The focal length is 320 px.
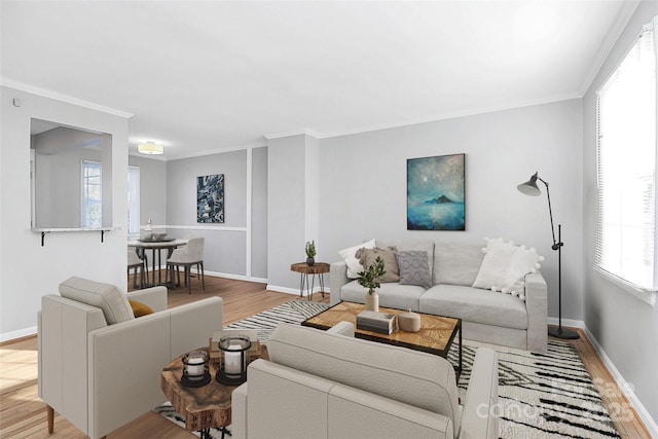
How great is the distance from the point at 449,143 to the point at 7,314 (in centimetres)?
525

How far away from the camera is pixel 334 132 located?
504 cm

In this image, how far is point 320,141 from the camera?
5242mm

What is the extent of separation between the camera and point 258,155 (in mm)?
5984

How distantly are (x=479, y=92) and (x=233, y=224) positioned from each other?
4.77 meters

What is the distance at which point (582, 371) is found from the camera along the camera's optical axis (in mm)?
2504

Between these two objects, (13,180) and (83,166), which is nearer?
(13,180)

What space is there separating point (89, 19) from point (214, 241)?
190 inches

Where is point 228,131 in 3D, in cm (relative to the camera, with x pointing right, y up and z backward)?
(-159, 140, -510)

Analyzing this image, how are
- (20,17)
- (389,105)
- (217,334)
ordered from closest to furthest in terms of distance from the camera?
(217,334)
(20,17)
(389,105)

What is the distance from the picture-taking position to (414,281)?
3652 millimetres

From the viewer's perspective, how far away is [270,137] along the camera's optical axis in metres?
5.26

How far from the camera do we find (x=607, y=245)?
259cm

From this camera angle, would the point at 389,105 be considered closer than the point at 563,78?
No

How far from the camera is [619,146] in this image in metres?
2.34

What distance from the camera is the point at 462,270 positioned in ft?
12.1

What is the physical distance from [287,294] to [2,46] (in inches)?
161

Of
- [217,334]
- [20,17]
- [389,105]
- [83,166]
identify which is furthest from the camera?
[83,166]

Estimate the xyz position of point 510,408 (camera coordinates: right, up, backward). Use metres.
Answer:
(1.16, -1.21, -2.05)

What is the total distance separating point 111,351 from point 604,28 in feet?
12.2

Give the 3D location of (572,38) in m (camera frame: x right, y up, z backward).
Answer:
(1.84, 1.37, -2.43)

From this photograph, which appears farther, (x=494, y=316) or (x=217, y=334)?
(x=494, y=316)

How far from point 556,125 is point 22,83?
567 cm
